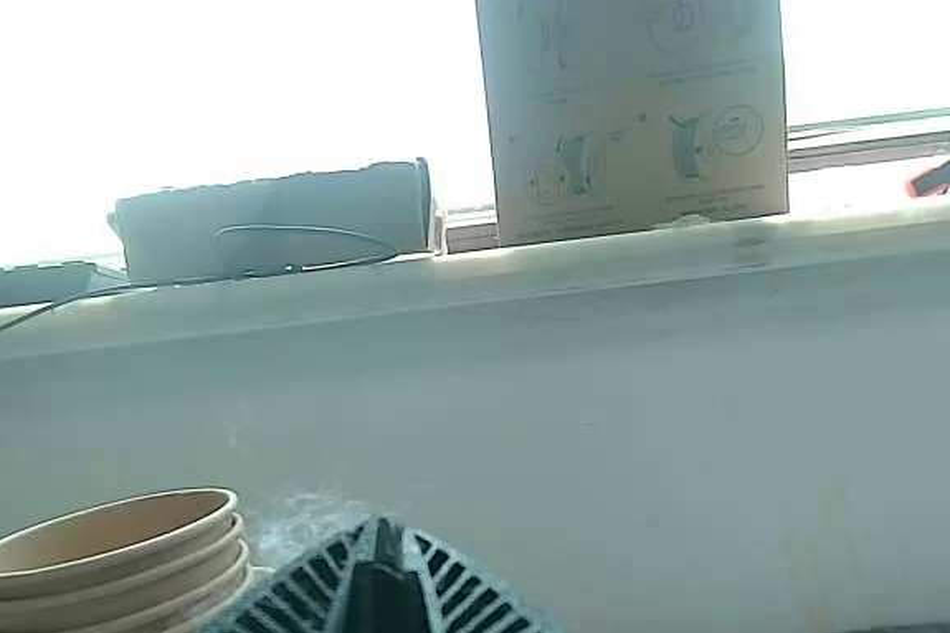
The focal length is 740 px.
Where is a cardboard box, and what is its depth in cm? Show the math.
Location: (628, 106)
Edges: (489, 122), (783, 93)
Span in pixels = √((783 − 489)² + (122 − 93)²) = 295 px
Real span ≈ 17.9 cm
Depth = focal length × real span / span in pixels = 740 × 17.9 / 295 = 44.9 cm
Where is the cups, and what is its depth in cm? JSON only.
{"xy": [108, 569], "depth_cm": 18.5}
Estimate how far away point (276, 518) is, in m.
0.484
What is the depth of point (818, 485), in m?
0.473
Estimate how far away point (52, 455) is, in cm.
48.4
